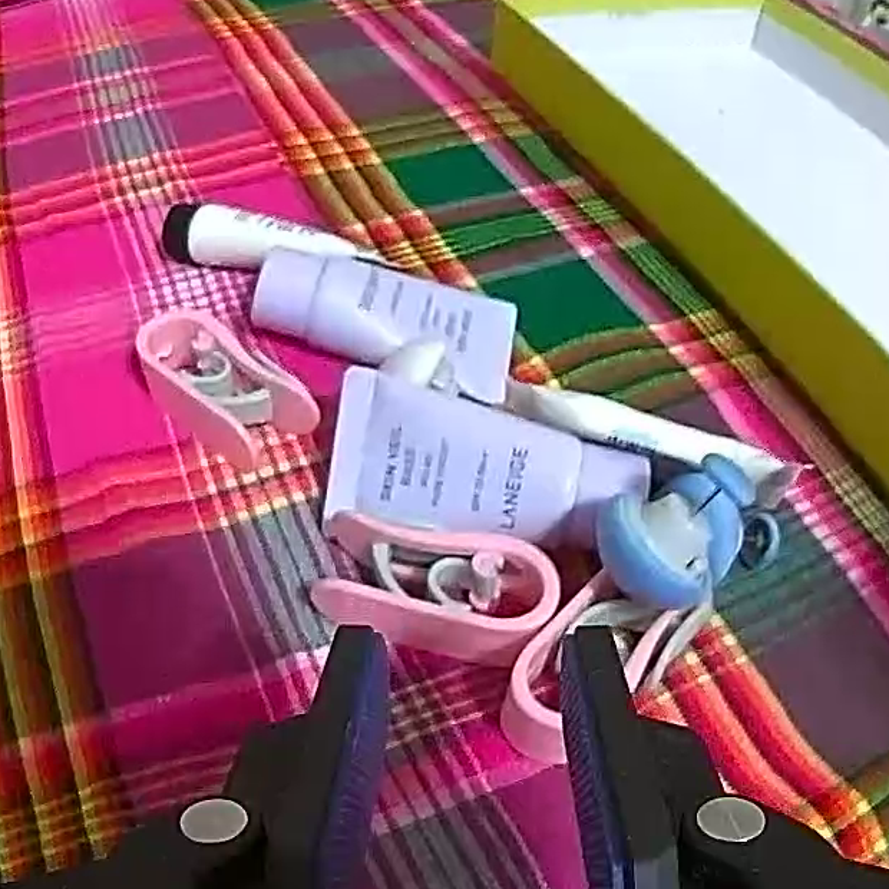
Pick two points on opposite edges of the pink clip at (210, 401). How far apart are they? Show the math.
True size ≈ 2.5 cm
Edge pixels: (187, 432), (249, 351)
Size in the image = sqrt((249 - 187)^2 + (432 - 351)^2) = 102 px
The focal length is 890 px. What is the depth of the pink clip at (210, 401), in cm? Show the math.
Distance = focal length * true size / size in the image = 890 * 2.5 / 102 = 21.8 cm
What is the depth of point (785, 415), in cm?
23.4
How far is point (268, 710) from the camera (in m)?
0.167
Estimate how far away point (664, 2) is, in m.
0.371
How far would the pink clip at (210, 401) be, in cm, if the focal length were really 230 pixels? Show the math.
Distance = focal length * true size / size in the image = 230 * 2.5 / 102 = 5.6 cm
